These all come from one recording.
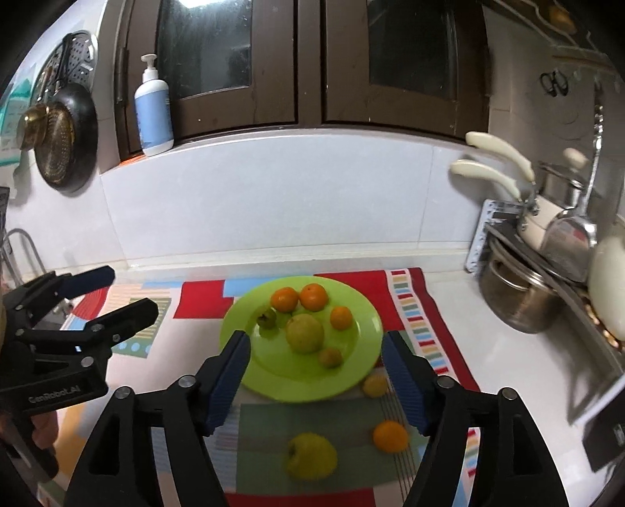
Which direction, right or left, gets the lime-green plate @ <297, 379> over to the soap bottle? left
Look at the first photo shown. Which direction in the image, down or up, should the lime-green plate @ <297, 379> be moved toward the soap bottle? up
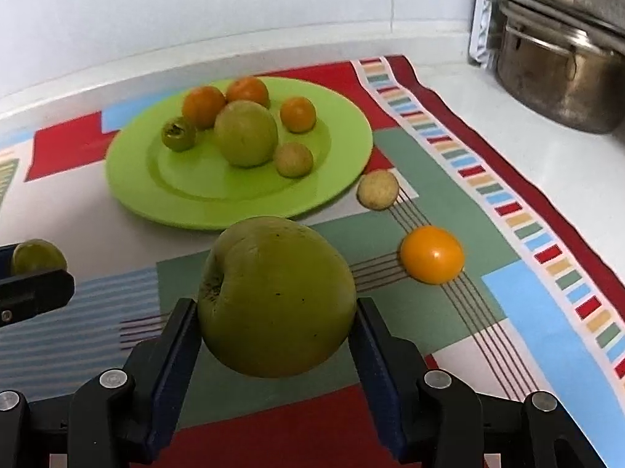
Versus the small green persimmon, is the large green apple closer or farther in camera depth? closer
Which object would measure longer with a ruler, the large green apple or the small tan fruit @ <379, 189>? the large green apple
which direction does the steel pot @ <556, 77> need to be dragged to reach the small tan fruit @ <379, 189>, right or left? left
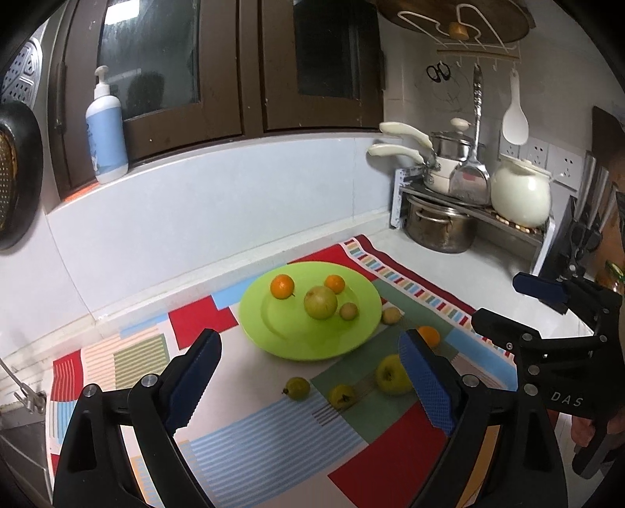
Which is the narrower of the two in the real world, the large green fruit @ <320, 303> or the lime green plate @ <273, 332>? the large green fruit
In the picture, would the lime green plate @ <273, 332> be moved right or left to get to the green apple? right
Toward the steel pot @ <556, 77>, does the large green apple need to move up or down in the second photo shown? up
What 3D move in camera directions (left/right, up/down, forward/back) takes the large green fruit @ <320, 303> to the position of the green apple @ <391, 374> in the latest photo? right by 7.4 cm, down by 6.6 cm, back by 9.9 cm
